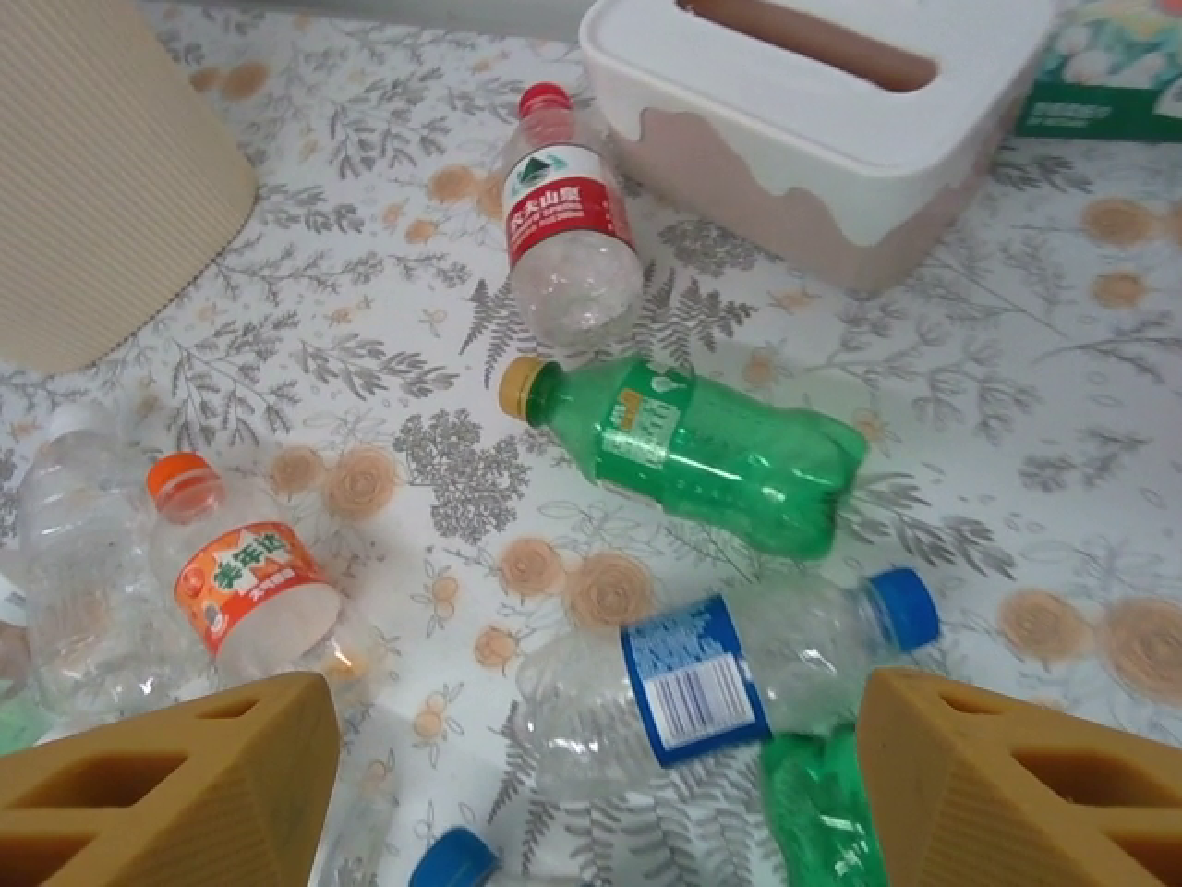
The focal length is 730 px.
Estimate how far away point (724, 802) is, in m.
0.287
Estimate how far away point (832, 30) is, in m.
0.324
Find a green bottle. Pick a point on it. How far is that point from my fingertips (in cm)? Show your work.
Where the fingertips would meet: pixel (597, 707), depth ≈ 9.4 cm
Green bottle: pixel (662, 435), depth ≈ 28.9 cm
Forward = object depth − fingertip depth = 28.9 − 9.4 = 19.5 cm
Right of the fingertips ≈ 2.7 cm
Down from the fingertips ≈ -3.7 cm
Distance = √(forward² + right² + down²) = √(19.5² + 2.7² + (-3.7)²) = 20.0 cm
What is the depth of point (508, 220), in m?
0.355
